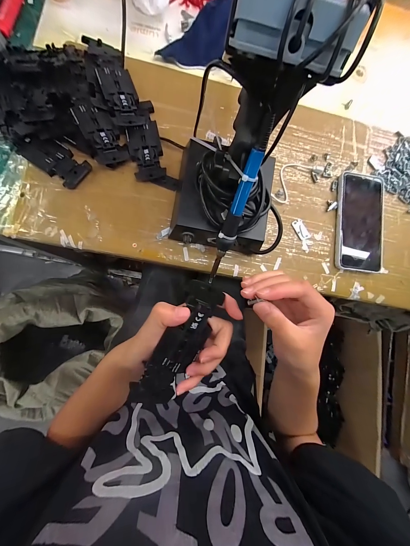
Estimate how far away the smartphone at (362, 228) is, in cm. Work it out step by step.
Opposite edges: (361, 174), (357, 271)
True size across the line of sight ≈ 16.3 cm
Apparent size = √((361 - 357)² + (271 - 174)²) = 97 px
Focal length ≈ 220 px
Depth = focal length · true size / apparent size = 220 · 16.3 / 97 = 37.0 cm
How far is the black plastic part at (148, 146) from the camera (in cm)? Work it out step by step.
Opposite edges: (140, 125), (152, 181)
True size across the line of sight ≈ 8.6 cm
Apparent size = √((152 - 140)² + (181 - 125)²) = 57 px
Depth = focal length · true size / apparent size = 220 · 8.6 / 57 = 33.2 cm
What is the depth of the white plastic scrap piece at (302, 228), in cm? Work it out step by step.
Opposite edges: (295, 220), (306, 240)
True size across the line of sight ≈ 3.7 cm
Apparent size = √((306 - 295)² + (240 - 220)²) = 23 px
Depth = focal length · true size / apparent size = 220 · 3.7 / 23 = 35.4 cm
